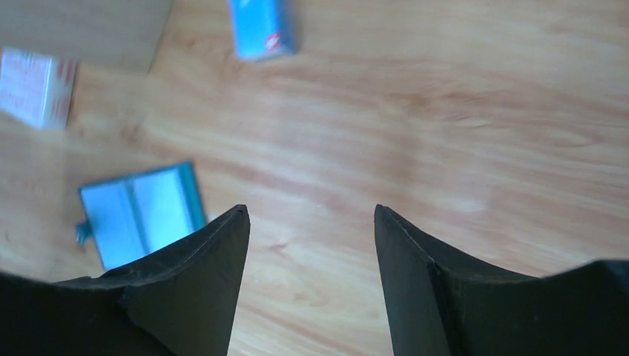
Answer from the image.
Q1. Please determine whether the spot at pixel 165,92 is closer to the camera than the spot at pixel 28,146.
[1] No [2] Yes
A1. [2]

Q2. Judging by depth only, is the spot at pixel 318,107 nearer to the viewer than the spot at pixel 267,278?
[1] No [2] Yes
A2. [2]

Q3. Tell me the distance between the spot at pixel 318,107 and the spot at pixel 186,37.
[1] 95 mm [2] 146 mm
A3. [2]

Q4. the depth at the spot at pixel 186,37?
[1] 594 mm [2] 298 mm
A4. [2]

